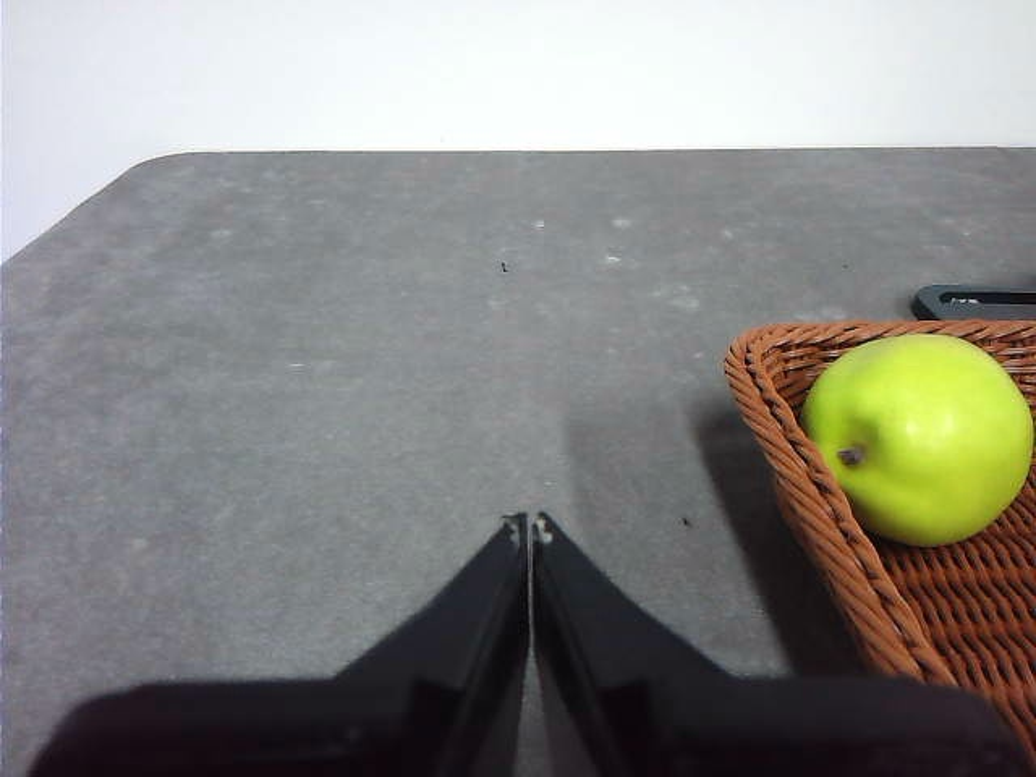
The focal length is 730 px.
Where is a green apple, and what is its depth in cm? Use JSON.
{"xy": [918, 424], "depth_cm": 23.2}
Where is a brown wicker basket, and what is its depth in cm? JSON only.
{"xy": [944, 615], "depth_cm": 24.4}
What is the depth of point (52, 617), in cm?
25.8
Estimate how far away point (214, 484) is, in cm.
31.6
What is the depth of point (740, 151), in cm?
74.3
